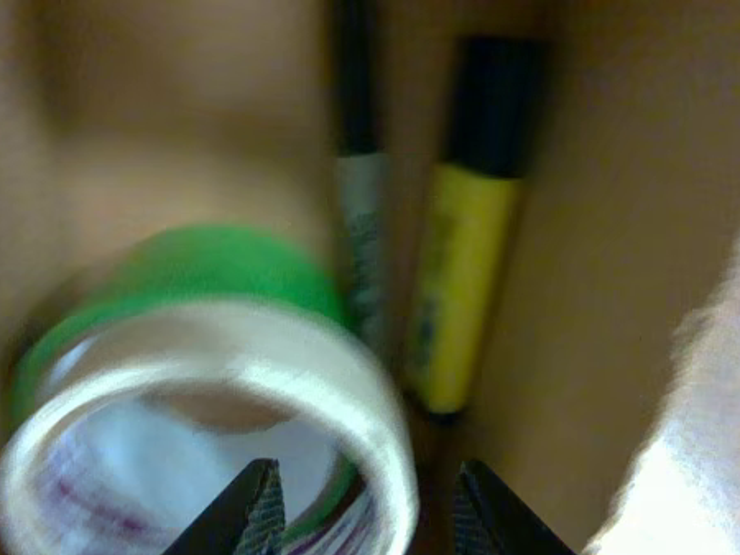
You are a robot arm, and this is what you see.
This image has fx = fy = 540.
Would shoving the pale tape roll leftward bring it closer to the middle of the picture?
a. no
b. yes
a. no
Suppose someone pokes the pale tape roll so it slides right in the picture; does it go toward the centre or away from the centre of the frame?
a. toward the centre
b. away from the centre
a. toward the centre
